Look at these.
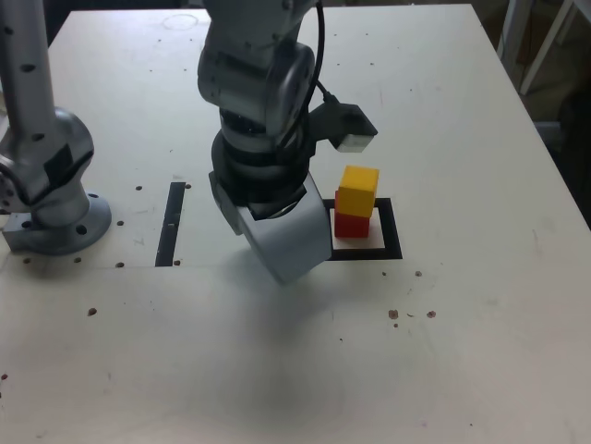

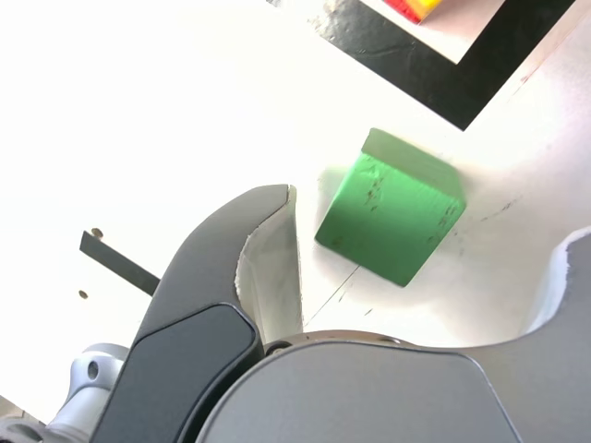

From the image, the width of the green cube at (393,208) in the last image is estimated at 39mm.
